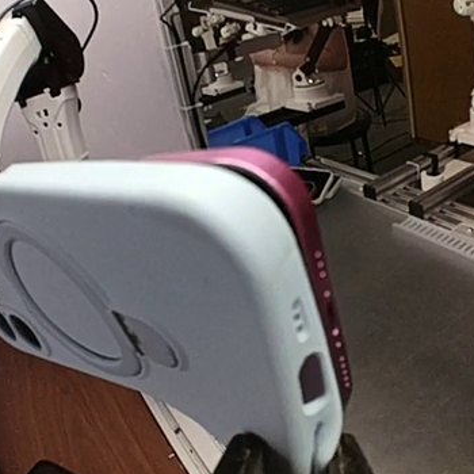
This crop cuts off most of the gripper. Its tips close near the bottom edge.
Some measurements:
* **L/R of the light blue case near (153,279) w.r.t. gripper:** Left
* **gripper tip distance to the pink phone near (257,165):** 6.5cm
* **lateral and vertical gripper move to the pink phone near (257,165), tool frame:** Left 0.6cm; up 6.5cm
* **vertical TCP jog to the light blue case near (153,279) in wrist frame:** Up 4.6cm
